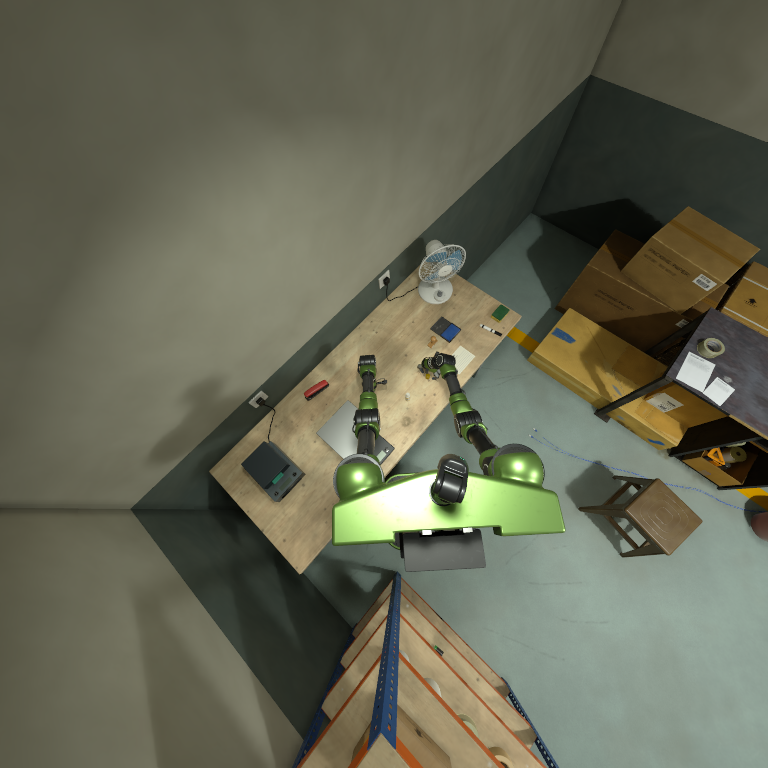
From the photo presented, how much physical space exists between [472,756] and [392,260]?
1.945m

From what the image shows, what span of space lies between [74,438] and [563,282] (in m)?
3.494

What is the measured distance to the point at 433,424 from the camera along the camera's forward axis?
2659mm

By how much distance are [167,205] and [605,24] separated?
2.825 meters

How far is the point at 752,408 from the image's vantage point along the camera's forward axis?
72.12 inches

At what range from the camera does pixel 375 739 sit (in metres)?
0.622

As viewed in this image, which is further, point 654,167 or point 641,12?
point 654,167

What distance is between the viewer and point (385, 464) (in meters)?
1.684

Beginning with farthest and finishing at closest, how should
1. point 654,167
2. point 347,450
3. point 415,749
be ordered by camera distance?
point 654,167 → point 347,450 → point 415,749

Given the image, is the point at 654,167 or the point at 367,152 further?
the point at 654,167

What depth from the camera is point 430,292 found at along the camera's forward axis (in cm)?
200.3

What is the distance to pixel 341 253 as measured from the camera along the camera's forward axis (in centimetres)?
144.4

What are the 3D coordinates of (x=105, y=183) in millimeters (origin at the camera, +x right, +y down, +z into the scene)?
(-583, -420, 696)

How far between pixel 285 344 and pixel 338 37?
3.438 feet

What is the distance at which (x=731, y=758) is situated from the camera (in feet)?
6.167

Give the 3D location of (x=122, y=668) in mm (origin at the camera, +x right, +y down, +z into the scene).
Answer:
(-679, 739, 863)

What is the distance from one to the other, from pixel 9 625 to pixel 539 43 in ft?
9.301

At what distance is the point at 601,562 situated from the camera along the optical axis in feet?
7.401

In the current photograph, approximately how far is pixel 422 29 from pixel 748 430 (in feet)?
8.557

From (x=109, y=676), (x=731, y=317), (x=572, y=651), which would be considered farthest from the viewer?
(x=731, y=317)

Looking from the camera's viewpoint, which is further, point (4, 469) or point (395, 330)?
point (395, 330)

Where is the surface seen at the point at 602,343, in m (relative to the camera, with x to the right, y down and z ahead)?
(1.733, -0.321, 2.636)

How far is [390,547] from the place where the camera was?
235.8 centimetres
